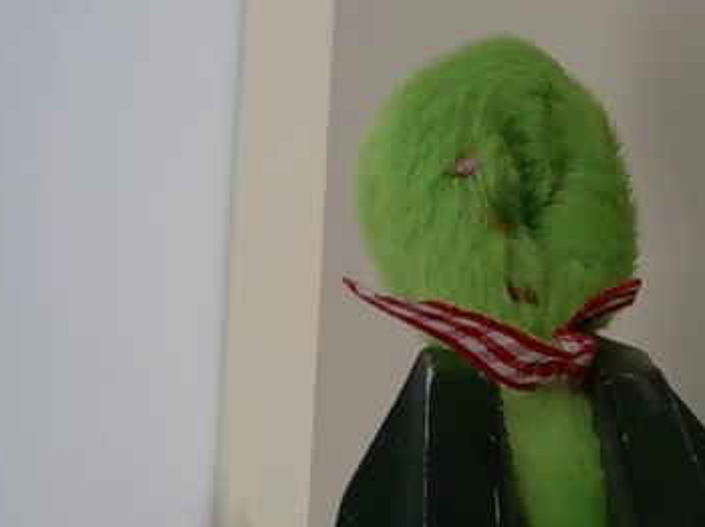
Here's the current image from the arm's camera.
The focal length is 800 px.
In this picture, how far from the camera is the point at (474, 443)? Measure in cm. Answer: Maybe 7.1 cm.
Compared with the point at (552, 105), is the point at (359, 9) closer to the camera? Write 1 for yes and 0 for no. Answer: 0
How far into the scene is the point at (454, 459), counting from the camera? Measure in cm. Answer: I'd say 6.9 cm.
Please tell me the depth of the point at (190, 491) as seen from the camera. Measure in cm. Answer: It's about 53.0 cm away.
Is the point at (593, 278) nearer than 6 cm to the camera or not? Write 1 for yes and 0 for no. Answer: 0
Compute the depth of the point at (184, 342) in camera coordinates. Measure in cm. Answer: 53.4 cm, roughly.
